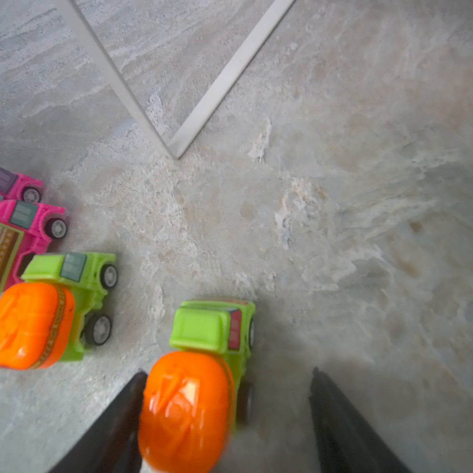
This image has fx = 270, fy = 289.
1. If both were the same real size, which would look bigger in the photo: the green car at pixel (215,322) or the pink-and-teal car at pixel (12,186)?
The green car
2. Measured horizontally, which is nearer the left border of the photo: the pink-and-teal car at pixel (12,186) or the green car at pixel (215,322)?
The pink-and-teal car
3. Scanning the photo from top to bottom, do you reach the green car at pixel (215,322) after the pink-and-green car at pixel (12,230)?
Yes
4. So that the arms' paths don't cross, which object should the right-hand arm in the image handle, the green car at pixel (215,322) or the pink-and-teal car at pixel (12,186)?
The green car
5. If depth is the z coordinate along the optical axis, pointing away from the lens, is the depth of the pink-and-green car at pixel (12,230) lower than that of the green car at pixel (215,322)?
No
